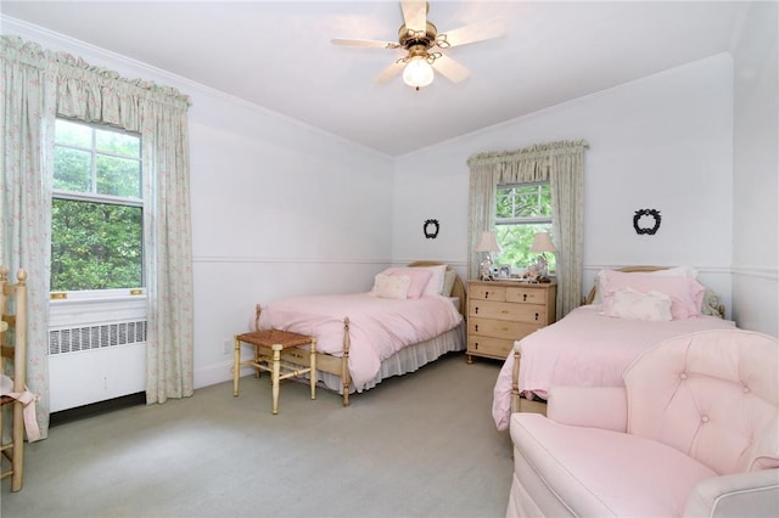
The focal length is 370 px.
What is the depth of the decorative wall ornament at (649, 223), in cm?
356.4
